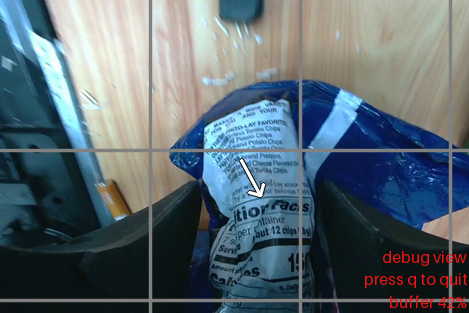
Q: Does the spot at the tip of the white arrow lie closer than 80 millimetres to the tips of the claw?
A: yes
